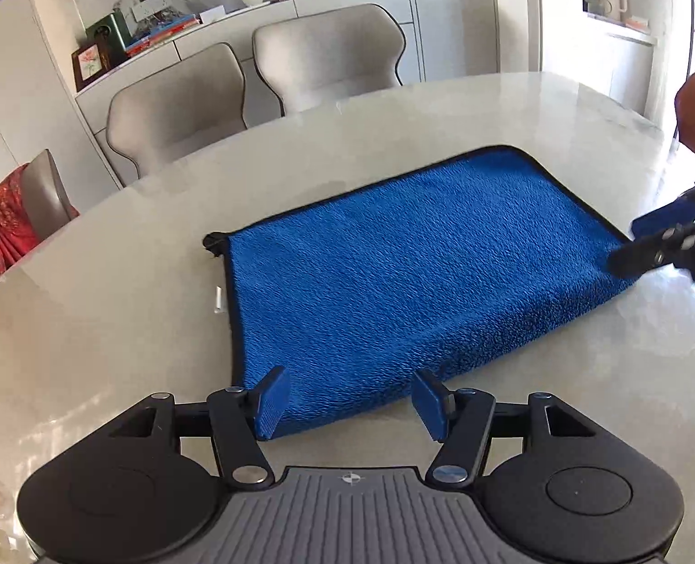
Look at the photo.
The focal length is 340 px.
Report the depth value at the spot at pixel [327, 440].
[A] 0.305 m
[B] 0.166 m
B
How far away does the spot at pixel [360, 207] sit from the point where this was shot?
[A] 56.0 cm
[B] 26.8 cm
B
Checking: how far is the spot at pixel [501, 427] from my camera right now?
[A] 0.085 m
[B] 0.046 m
A
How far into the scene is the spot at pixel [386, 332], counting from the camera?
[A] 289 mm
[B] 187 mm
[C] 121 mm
B
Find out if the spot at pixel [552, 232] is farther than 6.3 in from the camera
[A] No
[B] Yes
B
